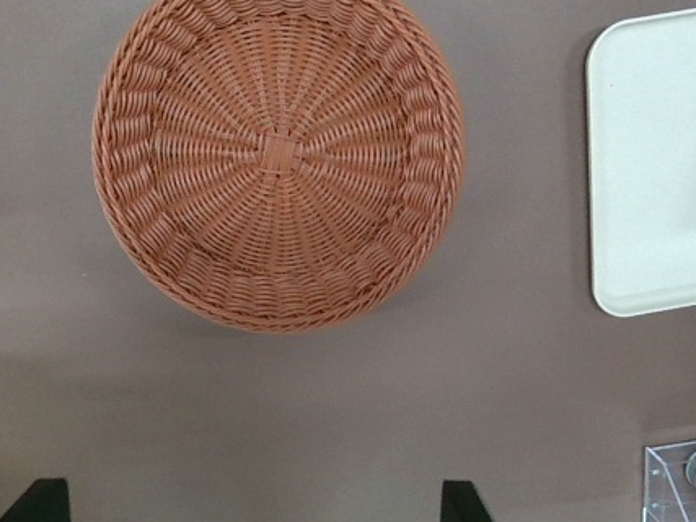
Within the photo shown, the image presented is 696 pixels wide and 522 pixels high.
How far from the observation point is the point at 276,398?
618 mm

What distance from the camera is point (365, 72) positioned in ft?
1.738

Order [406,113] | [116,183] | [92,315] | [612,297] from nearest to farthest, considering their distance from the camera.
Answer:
[116,183], [406,113], [92,315], [612,297]

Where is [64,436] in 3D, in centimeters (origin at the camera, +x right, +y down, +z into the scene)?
(-28.4, 17.6, 60.8)

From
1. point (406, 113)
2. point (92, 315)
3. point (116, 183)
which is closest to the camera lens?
point (116, 183)

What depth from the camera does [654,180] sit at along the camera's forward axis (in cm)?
59.3

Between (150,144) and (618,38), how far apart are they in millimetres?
405

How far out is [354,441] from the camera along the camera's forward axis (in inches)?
25.17

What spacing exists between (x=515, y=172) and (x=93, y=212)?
0.380 meters

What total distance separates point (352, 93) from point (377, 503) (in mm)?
416

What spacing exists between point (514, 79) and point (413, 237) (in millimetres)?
163

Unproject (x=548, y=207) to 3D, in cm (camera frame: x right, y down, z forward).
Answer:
(18.2, -4.8, 59.2)

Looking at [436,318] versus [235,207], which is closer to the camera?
[235,207]

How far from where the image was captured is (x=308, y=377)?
0.615 metres

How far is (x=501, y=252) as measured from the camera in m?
0.600

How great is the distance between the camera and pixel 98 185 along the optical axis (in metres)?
0.492

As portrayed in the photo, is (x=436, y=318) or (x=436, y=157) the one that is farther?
(x=436, y=318)

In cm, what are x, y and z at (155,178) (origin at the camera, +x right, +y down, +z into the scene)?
(-16.5, -7.0, 53.5)

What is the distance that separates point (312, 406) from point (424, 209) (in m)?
0.231

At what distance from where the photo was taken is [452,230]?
58.9 cm

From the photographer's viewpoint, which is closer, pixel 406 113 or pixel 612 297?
pixel 406 113

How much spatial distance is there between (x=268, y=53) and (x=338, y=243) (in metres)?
0.171

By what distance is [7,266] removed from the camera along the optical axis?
55.8cm
